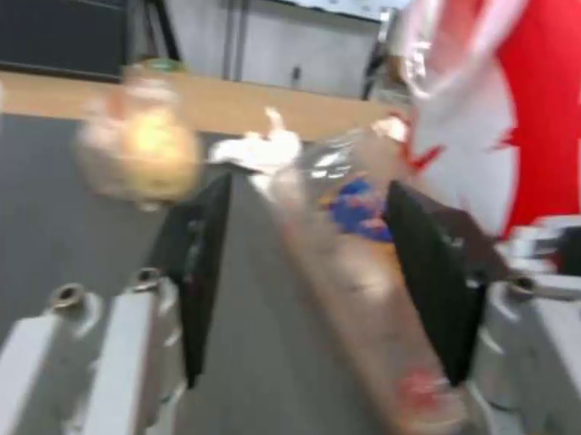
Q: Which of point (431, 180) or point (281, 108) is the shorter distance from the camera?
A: point (431, 180)
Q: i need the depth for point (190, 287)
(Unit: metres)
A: about 0.082 m
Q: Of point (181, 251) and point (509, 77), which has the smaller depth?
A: point (181, 251)
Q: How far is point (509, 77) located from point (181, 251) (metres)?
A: about 0.307 m
